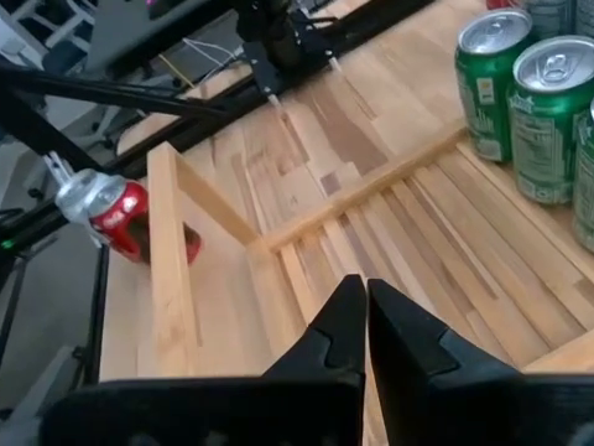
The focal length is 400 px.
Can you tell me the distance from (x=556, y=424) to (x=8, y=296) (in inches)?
112.11

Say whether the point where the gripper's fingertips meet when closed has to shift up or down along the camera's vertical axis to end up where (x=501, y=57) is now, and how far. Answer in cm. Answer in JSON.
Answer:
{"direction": "up", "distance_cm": 14.0}

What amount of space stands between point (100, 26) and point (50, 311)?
5.017 feet

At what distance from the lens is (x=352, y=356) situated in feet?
0.207

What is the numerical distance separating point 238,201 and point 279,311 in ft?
0.600

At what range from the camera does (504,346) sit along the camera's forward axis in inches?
11.07

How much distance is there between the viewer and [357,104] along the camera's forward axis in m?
0.530

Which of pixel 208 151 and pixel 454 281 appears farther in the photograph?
pixel 208 151

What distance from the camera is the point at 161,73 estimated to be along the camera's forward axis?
9.201ft

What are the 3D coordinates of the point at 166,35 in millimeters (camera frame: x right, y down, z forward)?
(-291, -421, 923)

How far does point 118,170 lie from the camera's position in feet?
2.289

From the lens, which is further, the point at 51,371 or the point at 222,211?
the point at 51,371

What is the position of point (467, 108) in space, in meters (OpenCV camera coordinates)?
(0.150, -0.101, 0.338)

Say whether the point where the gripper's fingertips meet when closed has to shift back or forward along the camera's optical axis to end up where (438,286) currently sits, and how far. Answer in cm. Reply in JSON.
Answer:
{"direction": "forward", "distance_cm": 22.4}

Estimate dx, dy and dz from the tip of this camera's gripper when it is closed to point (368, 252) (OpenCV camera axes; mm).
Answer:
(49, 10, 279)

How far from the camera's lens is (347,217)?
1.379 feet

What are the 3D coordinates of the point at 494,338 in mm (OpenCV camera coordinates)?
(149, 87, 287)

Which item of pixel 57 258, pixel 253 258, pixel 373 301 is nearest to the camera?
pixel 373 301

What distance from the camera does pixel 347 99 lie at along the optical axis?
0.545 metres

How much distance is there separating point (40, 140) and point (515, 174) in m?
0.616

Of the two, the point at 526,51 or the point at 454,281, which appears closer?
the point at 526,51

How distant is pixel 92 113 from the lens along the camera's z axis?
3.054 meters

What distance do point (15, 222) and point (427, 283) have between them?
711 mm

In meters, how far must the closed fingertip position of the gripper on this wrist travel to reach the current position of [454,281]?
0.249

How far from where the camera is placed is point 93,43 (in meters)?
1.044

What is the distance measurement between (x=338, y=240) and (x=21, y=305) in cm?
238.9

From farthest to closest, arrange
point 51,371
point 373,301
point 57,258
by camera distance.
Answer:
point 57,258, point 51,371, point 373,301
